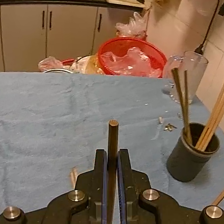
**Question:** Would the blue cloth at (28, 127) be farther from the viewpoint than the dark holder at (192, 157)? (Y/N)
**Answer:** Y.

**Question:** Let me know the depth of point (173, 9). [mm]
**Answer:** 987 mm or so.

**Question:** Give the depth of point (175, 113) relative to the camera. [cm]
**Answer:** About 57.5 cm from the camera.

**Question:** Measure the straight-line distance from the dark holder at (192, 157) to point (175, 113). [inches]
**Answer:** It's about 9.5 in.

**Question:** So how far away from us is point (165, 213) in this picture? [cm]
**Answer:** 6.9 cm from the camera.

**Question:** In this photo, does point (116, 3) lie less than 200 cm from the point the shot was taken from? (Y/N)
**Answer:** Y.

